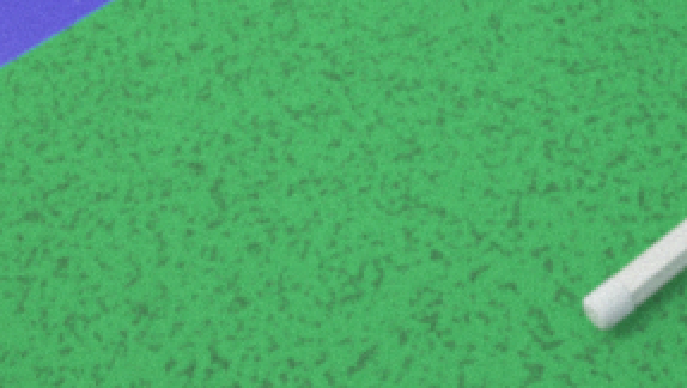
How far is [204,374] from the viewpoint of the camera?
0.263 meters

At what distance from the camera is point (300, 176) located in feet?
0.965

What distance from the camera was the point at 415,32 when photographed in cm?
31.9

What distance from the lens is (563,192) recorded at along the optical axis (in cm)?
26.8

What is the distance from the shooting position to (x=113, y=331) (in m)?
0.278

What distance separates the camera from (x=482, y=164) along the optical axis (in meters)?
0.281

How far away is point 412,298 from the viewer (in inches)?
10.27
